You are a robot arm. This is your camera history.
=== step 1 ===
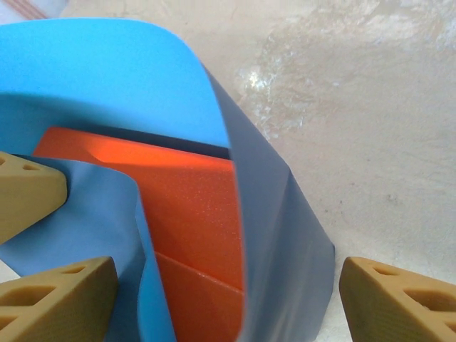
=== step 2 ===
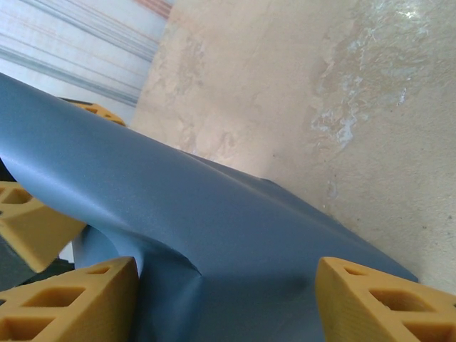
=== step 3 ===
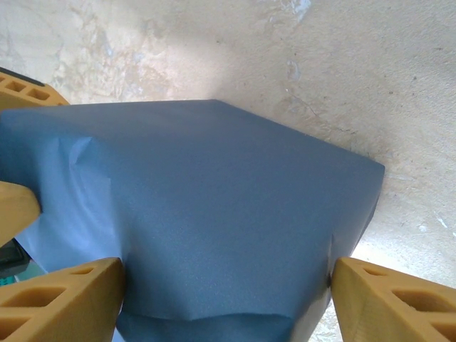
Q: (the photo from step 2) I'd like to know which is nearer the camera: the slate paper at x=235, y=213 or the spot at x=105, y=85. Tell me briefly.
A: The slate paper at x=235, y=213 sits closer.
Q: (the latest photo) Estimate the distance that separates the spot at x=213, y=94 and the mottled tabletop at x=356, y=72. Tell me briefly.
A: Roughly 4 in in a straight line.
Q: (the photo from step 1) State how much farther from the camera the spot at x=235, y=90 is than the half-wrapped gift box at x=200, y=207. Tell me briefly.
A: Approximately 8 in.
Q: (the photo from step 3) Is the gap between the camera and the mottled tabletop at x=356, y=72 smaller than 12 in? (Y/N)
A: Y
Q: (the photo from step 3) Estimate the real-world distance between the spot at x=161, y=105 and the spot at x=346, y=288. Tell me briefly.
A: The distance is about 6 in.
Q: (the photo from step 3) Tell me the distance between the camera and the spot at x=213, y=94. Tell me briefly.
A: Maybe 9 in.
